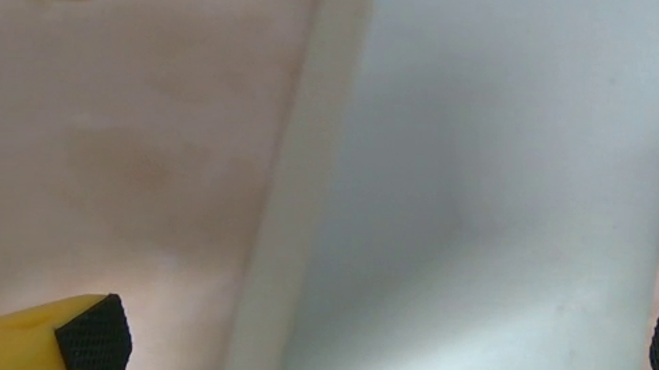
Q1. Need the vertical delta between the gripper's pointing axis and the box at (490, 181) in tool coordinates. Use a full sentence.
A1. The gripper's vertical error to the box at (490, 181), expressed in its own frame, is 1 cm up.

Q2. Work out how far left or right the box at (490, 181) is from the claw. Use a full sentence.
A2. The lateral offset of the box at (490, 181) from the gripper fingertips is 2 cm right.

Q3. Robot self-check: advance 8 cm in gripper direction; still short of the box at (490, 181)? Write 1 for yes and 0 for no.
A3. 0

